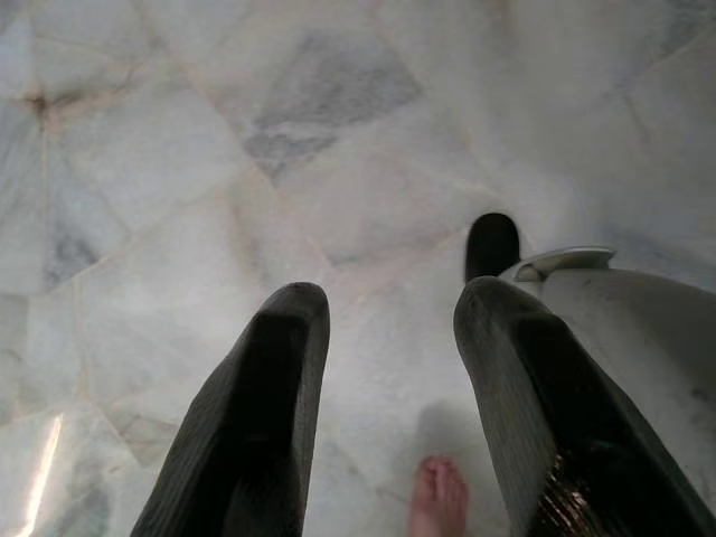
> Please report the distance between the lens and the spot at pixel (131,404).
0.76 metres.
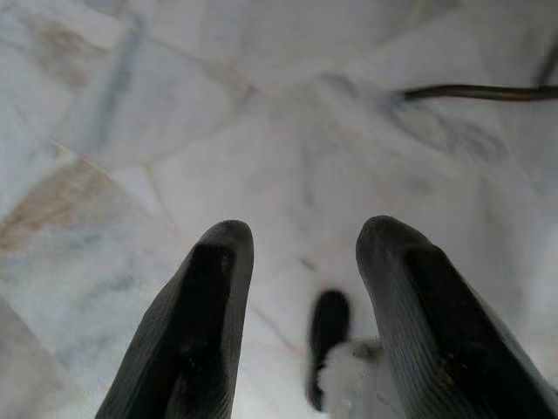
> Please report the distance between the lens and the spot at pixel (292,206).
0.70 metres.
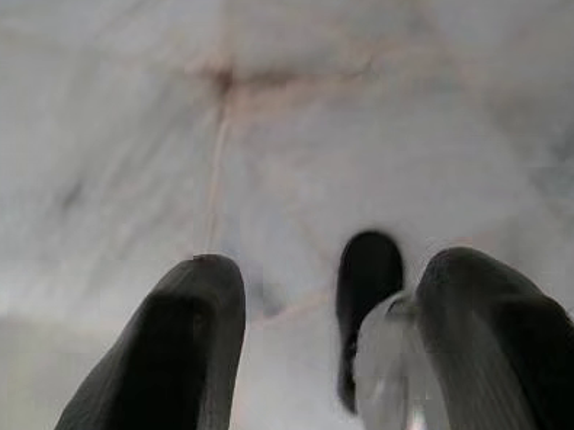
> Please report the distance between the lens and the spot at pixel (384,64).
0.66 metres.
